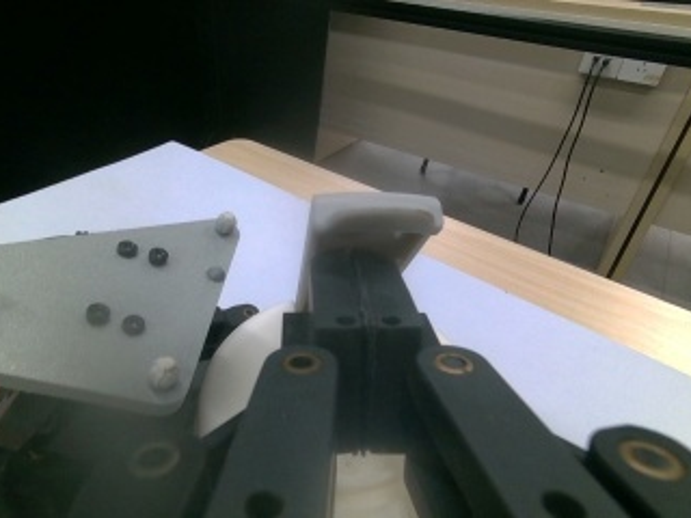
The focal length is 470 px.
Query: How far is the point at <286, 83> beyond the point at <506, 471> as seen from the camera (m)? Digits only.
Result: 1.13
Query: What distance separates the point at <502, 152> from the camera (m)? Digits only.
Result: 1.43
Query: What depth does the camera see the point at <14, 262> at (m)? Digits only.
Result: 0.09
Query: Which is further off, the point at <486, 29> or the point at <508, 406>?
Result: point at <486, 29>
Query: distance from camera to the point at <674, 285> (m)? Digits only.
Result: 1.54
